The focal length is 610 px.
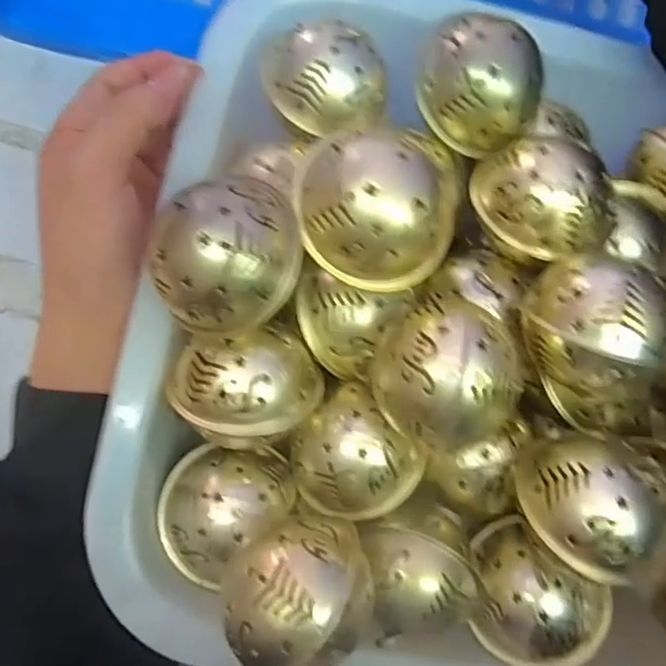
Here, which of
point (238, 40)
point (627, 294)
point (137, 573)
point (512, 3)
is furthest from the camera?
point (512, 3)

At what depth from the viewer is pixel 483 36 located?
0.799ft

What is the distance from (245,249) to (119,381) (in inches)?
3.21

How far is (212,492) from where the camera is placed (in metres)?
0.246

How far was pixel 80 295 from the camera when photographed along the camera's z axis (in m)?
0.242

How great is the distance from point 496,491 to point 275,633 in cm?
10.6

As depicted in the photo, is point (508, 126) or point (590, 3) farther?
point (590, 3)

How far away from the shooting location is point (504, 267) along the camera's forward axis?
26.3 cm

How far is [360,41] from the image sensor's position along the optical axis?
10.04 inches

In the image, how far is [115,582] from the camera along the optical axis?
233 mm

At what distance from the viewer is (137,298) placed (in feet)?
0.803

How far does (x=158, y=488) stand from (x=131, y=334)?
0.218 ft

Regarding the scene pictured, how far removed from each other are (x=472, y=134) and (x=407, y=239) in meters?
0.074

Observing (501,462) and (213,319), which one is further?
(501,462)

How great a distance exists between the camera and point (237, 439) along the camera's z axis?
0.794ft

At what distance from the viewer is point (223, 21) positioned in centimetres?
26.2

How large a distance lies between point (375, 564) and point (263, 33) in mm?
226

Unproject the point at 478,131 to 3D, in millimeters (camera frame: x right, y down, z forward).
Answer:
(60, -84, 253)

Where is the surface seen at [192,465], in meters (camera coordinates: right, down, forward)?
(-0.061, 0.057, 0.269)

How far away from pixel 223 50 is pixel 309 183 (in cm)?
8.5

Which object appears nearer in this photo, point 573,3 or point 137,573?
point 137,573

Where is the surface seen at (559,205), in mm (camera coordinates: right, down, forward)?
(87, -49, 234)

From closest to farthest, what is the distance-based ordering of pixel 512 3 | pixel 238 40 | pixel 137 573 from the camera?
pixel 137 573 → pixel 238 40 → pixel 512 3
